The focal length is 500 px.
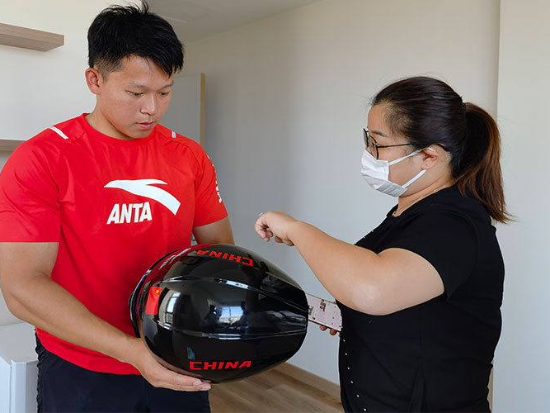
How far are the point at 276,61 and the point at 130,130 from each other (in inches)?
105

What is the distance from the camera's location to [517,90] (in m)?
2.27

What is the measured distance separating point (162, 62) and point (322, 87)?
91.8 inches

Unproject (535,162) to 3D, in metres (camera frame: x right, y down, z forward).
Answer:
(1.15, -0.19, 2.22)

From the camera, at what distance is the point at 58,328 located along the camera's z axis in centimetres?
114

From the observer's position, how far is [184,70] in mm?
4692

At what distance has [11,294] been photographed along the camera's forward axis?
115cm

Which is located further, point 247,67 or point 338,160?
point 247,67

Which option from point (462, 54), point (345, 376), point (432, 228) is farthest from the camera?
point (462, 54)

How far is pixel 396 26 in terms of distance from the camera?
300 centimetres

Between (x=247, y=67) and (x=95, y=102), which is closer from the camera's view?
(x=95, y=102)

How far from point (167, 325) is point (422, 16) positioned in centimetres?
249

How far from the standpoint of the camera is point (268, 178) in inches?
154

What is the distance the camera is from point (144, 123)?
131 cm

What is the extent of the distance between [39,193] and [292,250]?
8.75 ft

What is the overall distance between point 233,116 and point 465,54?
2059mm

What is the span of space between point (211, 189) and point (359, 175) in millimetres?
1855

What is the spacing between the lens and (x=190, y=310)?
106cm

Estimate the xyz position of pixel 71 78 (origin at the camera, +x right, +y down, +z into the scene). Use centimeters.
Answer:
(-89, -55, 214)

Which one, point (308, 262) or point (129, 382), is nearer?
point (308, 262)

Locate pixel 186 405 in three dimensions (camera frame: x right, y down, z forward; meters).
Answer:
(-0.25, 0.56, 1.38)

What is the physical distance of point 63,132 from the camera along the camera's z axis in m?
1.30

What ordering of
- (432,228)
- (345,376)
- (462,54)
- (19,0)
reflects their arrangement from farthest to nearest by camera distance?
(462,54), (19,0), (345,376), (432,228)
